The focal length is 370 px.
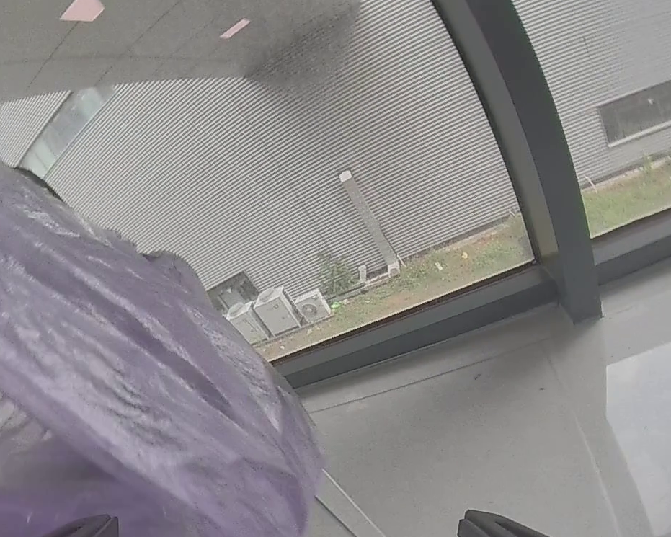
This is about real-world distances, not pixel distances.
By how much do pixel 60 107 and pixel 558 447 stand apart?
48.71 inches

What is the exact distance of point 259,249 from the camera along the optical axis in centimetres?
87.5

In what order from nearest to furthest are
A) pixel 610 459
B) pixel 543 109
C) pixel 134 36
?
pixel 610 459 < pixel 543 109 < pixel 134 36

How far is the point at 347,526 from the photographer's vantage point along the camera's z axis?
32.5 cm

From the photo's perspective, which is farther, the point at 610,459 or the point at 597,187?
the point at 597,187

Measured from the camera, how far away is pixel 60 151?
2.638 ft

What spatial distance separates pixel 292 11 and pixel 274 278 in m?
0.576

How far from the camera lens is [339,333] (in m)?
0.955

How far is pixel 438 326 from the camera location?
84.0 centimetres

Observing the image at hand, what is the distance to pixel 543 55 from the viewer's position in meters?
0.628

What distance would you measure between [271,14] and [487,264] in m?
0.677

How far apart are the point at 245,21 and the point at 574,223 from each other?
2.296 ft

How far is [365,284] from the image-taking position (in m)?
0.886

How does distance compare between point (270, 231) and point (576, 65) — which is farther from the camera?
point (270, 231)

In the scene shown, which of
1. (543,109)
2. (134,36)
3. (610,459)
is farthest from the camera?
(134,36)

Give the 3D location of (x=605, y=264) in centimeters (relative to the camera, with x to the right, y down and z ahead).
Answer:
(56.7, -2.8, 71.6)

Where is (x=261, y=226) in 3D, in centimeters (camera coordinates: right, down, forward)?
(-16.7, -9.7, 85.0)

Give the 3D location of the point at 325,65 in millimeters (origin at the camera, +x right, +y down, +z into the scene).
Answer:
(-11, -389, 694)

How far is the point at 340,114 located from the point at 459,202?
298 mm

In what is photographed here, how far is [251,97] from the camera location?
731mm

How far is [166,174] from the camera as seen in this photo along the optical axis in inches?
32.10

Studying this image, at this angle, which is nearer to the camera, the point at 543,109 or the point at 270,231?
the point at 543,109

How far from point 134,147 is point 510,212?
2.774 ft
